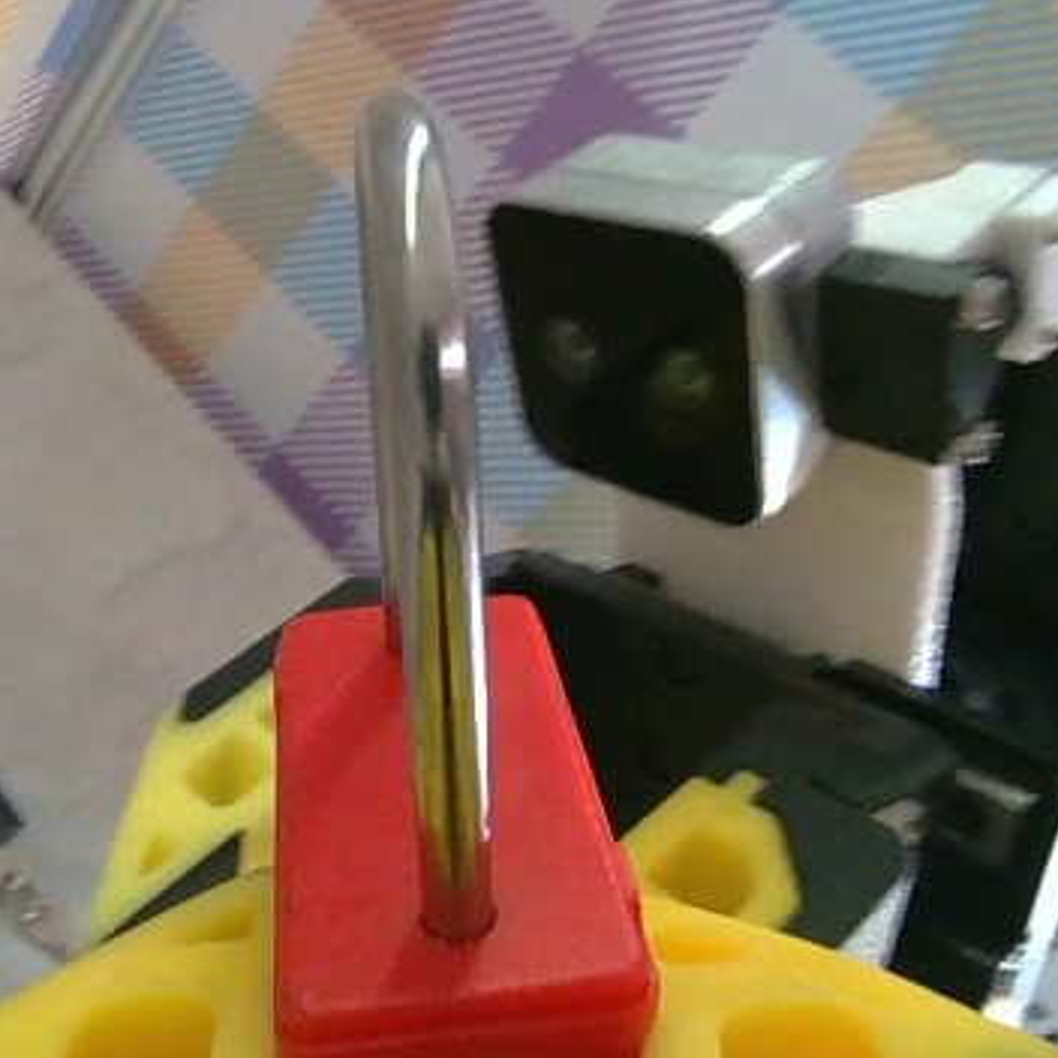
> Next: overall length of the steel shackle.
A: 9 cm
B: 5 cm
B
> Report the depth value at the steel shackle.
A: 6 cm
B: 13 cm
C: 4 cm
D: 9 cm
A
